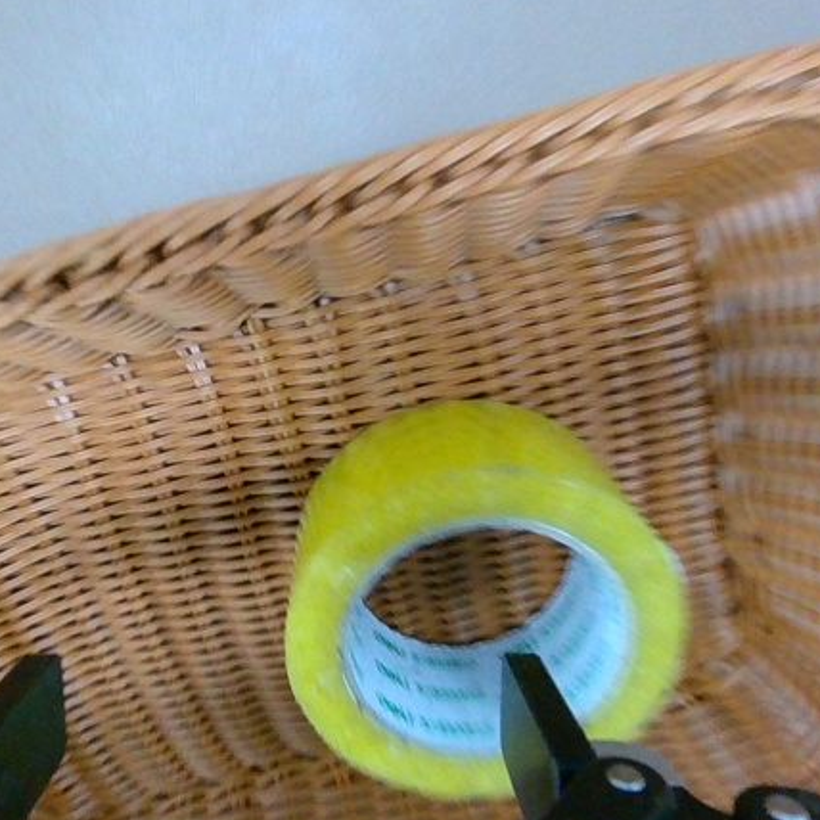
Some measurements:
lateral correction for the tape at pixel (x=405, y=706) (cm; count right as positive)	3
TCP delta to the brown basket at pixel (x=60, y=449) (cm; use signs: + is right and down and forward)	(-8, -4, 8)
tool tip to the tape at pixel (x=405, y=706) along axis (cm)	6
gripper-frame vertical shift to the tape at pixel (x=405, y=706) (cm; count down as positive)	4
